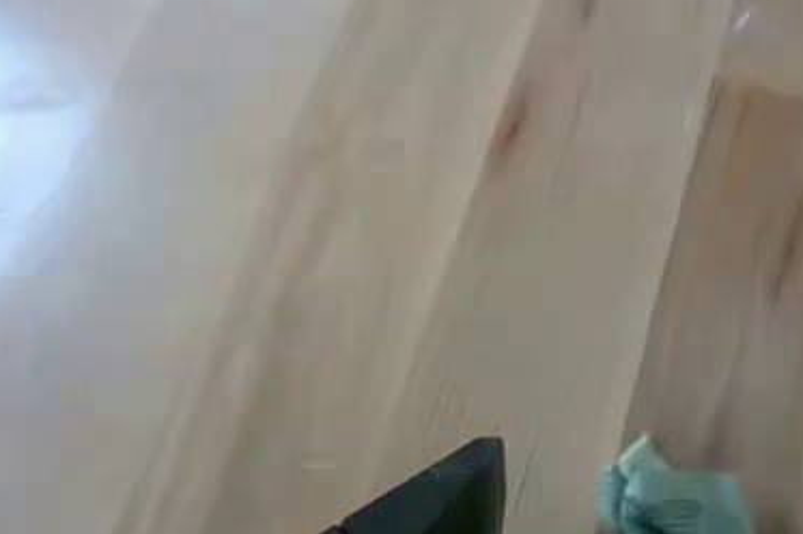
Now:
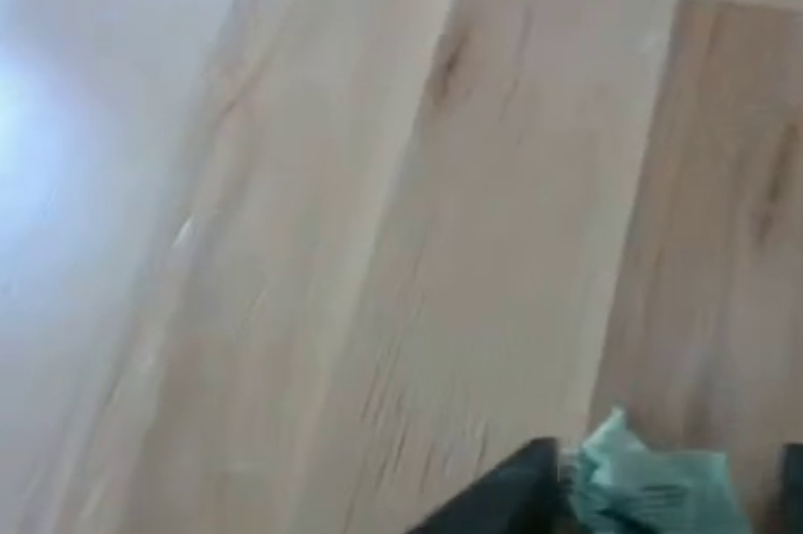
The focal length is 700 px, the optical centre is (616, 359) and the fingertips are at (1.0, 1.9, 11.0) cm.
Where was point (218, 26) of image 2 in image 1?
[310, 84]
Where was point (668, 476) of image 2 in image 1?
[686, 493]
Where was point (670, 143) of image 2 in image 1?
[700, 208]
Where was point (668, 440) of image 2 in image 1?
[688, 462]
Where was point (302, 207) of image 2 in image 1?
[379, 244]
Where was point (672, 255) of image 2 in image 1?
[698, 305]
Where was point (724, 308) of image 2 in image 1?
[740, 354]
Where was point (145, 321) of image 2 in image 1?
[238, 335]
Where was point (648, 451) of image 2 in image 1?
[671, 470]
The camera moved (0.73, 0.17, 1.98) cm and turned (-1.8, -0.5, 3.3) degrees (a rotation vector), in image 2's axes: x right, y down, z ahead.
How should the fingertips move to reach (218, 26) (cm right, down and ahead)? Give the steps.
Match in image 1: (310, 84)
Lens distortion: small
With the camera's turn undone = (310, 84) rotated by (1.8, 0.5, -3.3) degrees = (297, 78)
Shift in x = 297 - 218 = 79 px
Pixels from centre = 297 - 616 = -319 px
Depth = (focal length * move right - pixels from centre * move ahead) / shift = (700 * 0.73 - (-319) * 1.98) / 79 = (511 - (-631.62)) / 79 = 1142.62 / 79 = 14.5 cm
Right of the camera ~ -8.4 cm
Down from the camera ~ -7.0 cm
From the fingertips = (right, down, depth) - fingertips = (-8.4, -7.0, 14.5) - (1.0, 1.9, 11.0) = (-9.4, -8.9, 3.5) cm
If I closed now, would that point be between the fingertips? no
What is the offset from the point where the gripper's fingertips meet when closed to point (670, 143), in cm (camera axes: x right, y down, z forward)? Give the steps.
Match in image 1: (700, 208)
Lens distortion: small
With the camera's turn undone = (700, 208) rotated by (1.8, 0.5, -3.3) degrees = (697, 180)
Shift in y = 180 - 143 = 37 px
Pixels from centre = 180 - 359 = -179 px
Depth = (focal length * move down - pixels from centre * move ahead) / shift = (700 * 0.17 - (-179) * 1.98) / 37 = (119 - (-354.42)) / 37 = 473.42 / 37 = 12.8 cm
Right of the camera = (x - centre x) * depth / focal length = (670 - 616) * 12.8 / 700 = 1.0 cm
Down from the camera = (y - centre y) * depth / focal length = (143 - 359) * 12.8 / 700 = -3.9 cm
From the fingertips = (right, down, depth) - fingertips = (1.0, -3.9, 12.8) - (1.0, 1.9, 11.0) = (0.0, -5.8, 1.8) cm
If I closed now, would that point be between the fingertips? no
